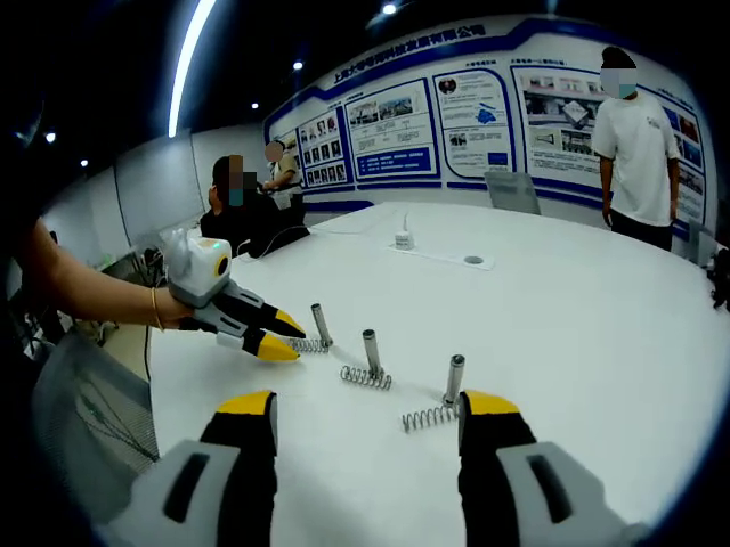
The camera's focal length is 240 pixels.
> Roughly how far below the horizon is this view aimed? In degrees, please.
25 degrees
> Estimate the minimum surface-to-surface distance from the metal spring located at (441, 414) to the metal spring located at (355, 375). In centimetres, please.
4.2 cm
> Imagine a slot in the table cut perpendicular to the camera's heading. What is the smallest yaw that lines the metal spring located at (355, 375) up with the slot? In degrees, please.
24 degrees
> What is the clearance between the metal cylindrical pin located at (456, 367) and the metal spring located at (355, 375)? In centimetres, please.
5.6 cm
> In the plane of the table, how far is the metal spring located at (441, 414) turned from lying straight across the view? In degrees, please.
4 degrees
